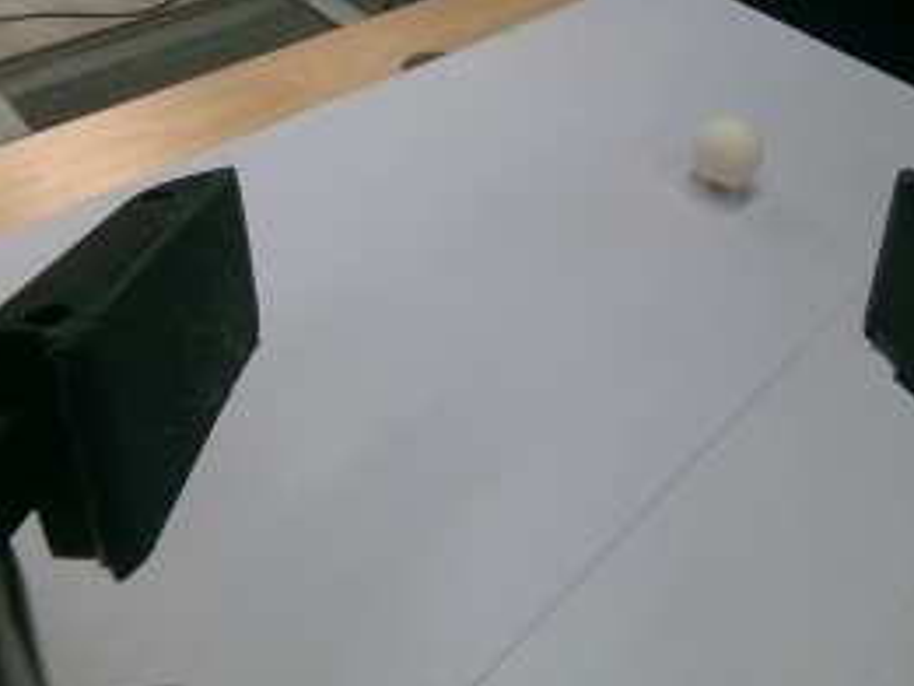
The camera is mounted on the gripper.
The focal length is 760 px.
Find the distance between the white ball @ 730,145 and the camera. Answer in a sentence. The camera depth at the white ball @ 730,145 is 422 millimeters.
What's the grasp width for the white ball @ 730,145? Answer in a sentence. The true width of the white ball @ 730,145 is 37 millimeters.
